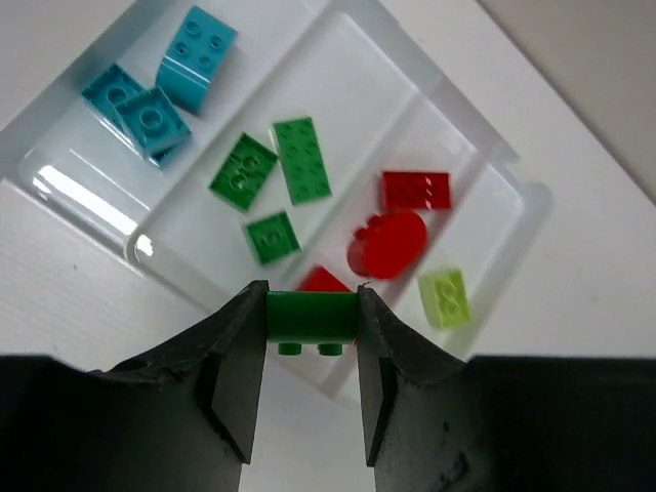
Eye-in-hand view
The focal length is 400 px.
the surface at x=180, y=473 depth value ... 7 cm
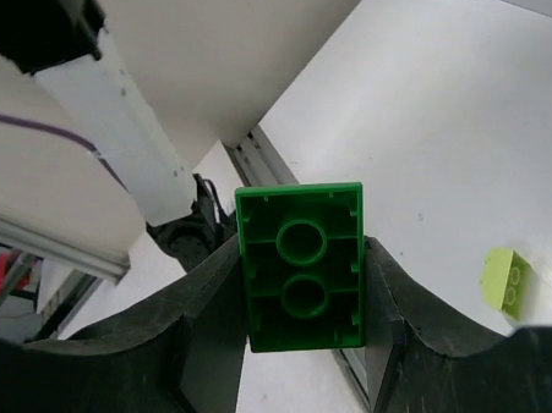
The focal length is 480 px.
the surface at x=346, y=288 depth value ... 12 cm
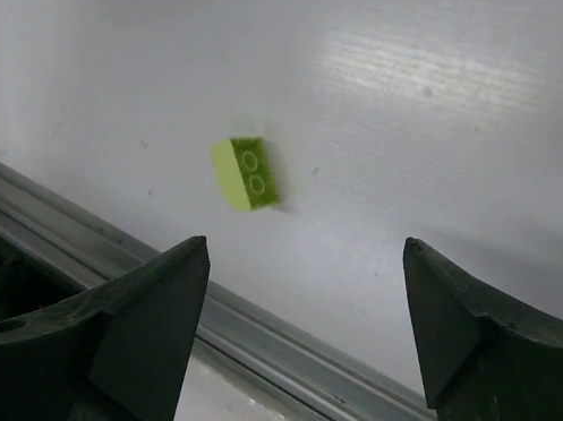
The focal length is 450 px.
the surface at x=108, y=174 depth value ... 40 cm
